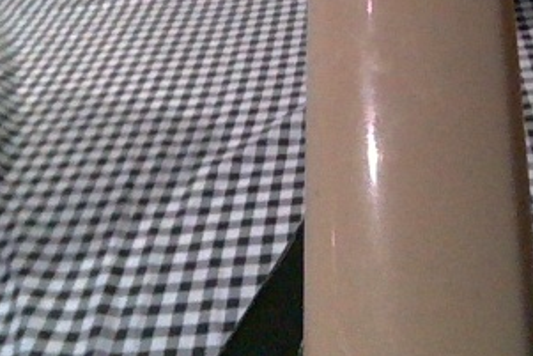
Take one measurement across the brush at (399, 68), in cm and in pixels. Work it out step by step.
Physical size ≈ 2.4 cm
Edges: (309, 72), (518, 65)
Size in pixels = √((518 - 309)² + (72 - 65)²) = 209 px
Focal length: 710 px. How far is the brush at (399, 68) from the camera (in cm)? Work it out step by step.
Depth = focal length · physical size / size in pixels = 710 · 2.4 / 209 = 8.2 cm
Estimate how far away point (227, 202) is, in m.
0.61
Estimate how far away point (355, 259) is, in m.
0.07
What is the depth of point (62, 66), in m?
0.86
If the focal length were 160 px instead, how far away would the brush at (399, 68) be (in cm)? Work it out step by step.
Depth = focal length · physical size / size in pixels = 160 · 2.4 / 209 = 1.8 cm
